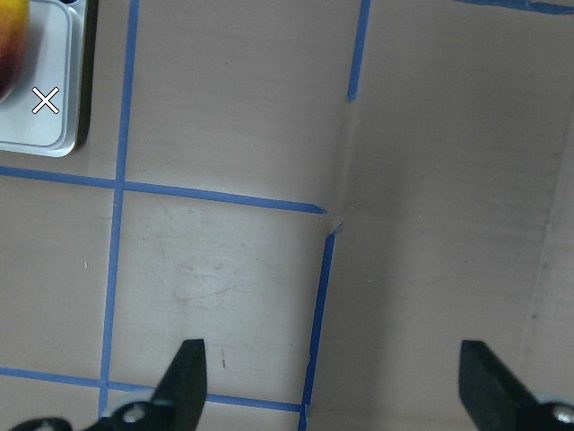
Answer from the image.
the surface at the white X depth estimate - 422 millimetres
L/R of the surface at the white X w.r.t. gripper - Left
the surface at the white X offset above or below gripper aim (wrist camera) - 97 millimetres up
